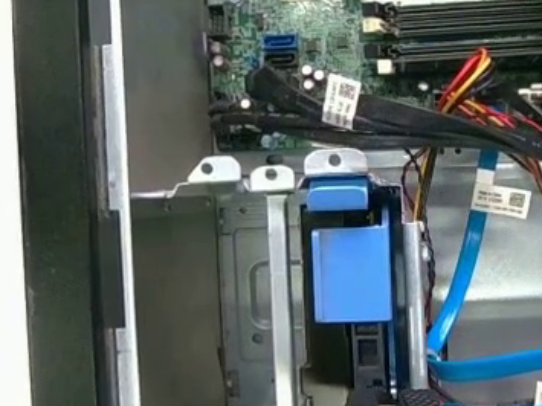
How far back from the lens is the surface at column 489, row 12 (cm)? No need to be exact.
28 cm.
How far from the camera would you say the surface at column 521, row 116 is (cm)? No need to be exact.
24 cm from the camera.
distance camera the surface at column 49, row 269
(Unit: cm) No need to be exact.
I'd say 17 cm.
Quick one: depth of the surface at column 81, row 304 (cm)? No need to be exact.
Estimated at 16 cm.
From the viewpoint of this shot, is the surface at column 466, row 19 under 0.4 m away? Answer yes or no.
Yes.
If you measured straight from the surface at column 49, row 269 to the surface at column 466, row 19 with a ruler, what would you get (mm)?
Somewhere around 220 mm.
